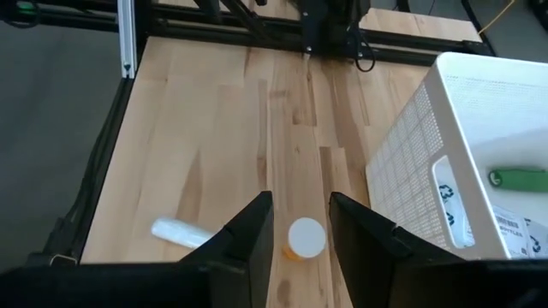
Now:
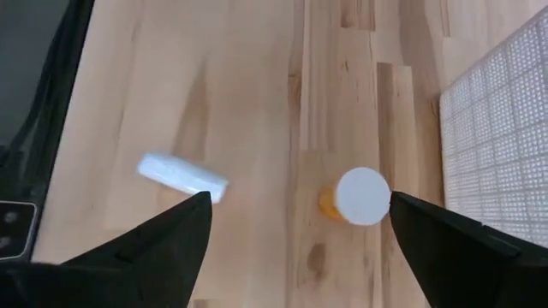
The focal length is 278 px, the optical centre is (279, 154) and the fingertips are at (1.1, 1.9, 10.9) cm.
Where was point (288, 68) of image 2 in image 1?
[257, 154]
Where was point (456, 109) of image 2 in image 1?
[375, 173]
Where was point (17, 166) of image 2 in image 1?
[67, 232]
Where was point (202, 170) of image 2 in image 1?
[196, 229]
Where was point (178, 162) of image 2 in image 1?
[180, 223]
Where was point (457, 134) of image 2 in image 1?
[376, 191]
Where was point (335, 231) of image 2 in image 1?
[295, 269]
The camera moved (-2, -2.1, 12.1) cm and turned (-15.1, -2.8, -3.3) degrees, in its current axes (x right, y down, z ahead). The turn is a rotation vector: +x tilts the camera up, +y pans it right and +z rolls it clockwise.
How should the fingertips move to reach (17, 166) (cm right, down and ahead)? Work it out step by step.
Same point in image 1: (67, 232)
Lens distortion: small
With the camera's turn undone = (67, 232) rotated by (15.1, 2.8, 3.3) degrees = (92, 144)
Shift in x = 92 - 17 = 75 px
Pixels from centre = 92 - 279 = -187 px
Depth = (focal length * move right - pixels from centre * move ahead) / shift = (278 * (-2) - (-187) * 12.1) / 75 = (-556 - (-2262.7)) / 75 = 1706.7 / 75 = 22.8 cm
Right of the camera ~ -21.8 cm
Down from the camera ~ 1.0 cm
Offset = (right, down, depth) - fingertips = (-21.8, 1.0, 22.8) - (1.1, 1.9, 10.9) = (-22.9, -0.9, 11.9) cm
Would the fingertips close on that exact spot? no
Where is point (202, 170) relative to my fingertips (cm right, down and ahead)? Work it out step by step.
Same point in image 1: (196, 229)
Lens distortion: small, but the shift is too small to rely on once the turn is undone
Depth by eye ~ 25.6 cm
Right of the camera = (x - centre x) * depth / focal length = (202 - 279) * 25.6 / 278 = -7.1 cm
Down from the camera = (y - centre y) * depth / focal length = (170 - 154) * 25.6 / 278 = 1.5 cm
Offset = (right, down, depth) - fingertips = (-7.1, 1.5, 25.6) - (1.1, 1.9, 10.9) = (-8.2, -0.4, 14.7) cm
Would the fingertips close on that exact spot? no
